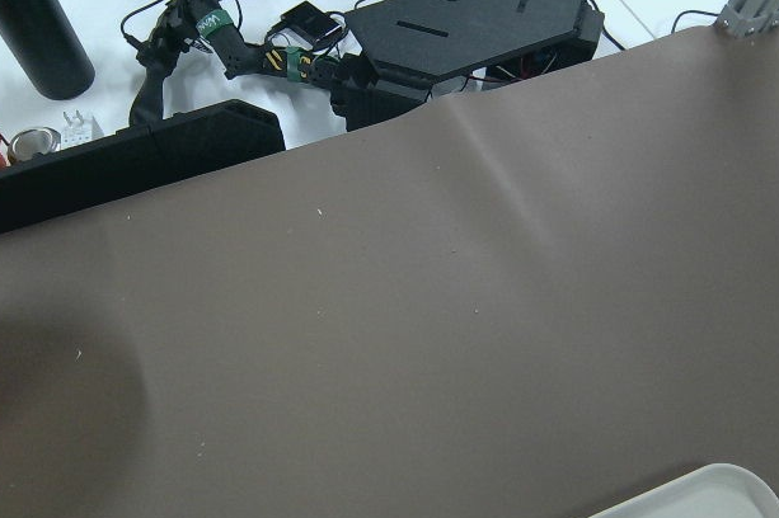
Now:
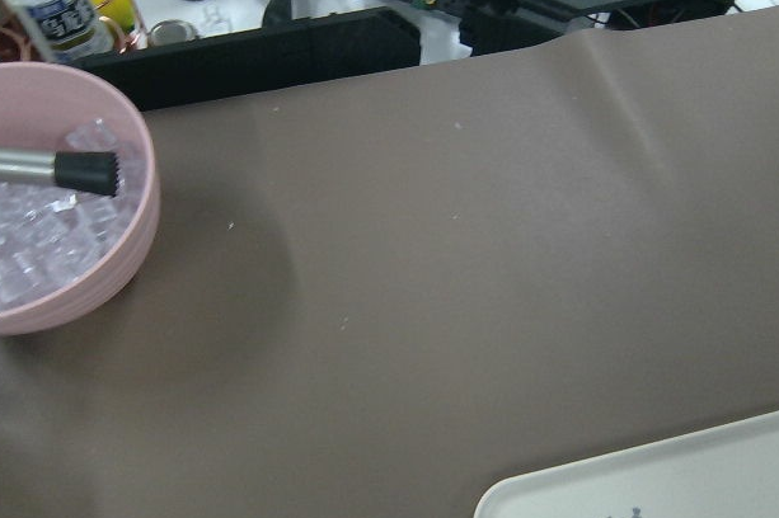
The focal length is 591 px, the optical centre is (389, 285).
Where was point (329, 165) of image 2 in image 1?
[184, 272]
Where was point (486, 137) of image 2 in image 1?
[348, 222]
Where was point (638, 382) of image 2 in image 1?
[518, 472]
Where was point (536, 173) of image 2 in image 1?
[402, 254]
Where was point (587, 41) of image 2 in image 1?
[451, 105]
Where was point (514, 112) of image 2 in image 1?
[376, 191]
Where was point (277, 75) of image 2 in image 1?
[131, 180]
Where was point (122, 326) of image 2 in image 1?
out of view
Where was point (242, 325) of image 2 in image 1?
[90, 465]
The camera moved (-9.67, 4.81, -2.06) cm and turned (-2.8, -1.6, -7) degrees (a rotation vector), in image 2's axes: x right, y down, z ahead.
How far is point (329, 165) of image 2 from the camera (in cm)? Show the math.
Match in image 1: (184, 272)
Lens distortion: small
With the camera's turn undone = (184, 272) rotated by (2.8, 1.6, 7) degrees = (206, 220)
Shift in x = 206 - 329 = -123 px
Pixels from centre = 206 - 389 = -183 px
Depth = (focal length · move right - pixels from centre · move ahead) / shift = (591 · (-9.67) - (-183) · (-2.06)) / (-123) = (-5714.97 - 376.98) / (-123) = -6091.95 / (-123) = 49.5 cm
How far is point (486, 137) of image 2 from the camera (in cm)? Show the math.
Match in image 1: (348, 222)
Lens distortion: small
With the camera's turn undone = (348, 222) rotated by (2.8, 1.6, 7) degrees = (374, 189)
Shift in x = 374 - 486 = -112 px
Pixels from centre = 374 - 389 = -15 px
Depth = (focal length · move right - pixels from centre · move ahead) / shift = (591 · (-9.67) - (-15) · (-2.06)) / (-112) = (-5714.97 - 30.9) / (-112) = -5745.87 / (-112) = 51.3 cm
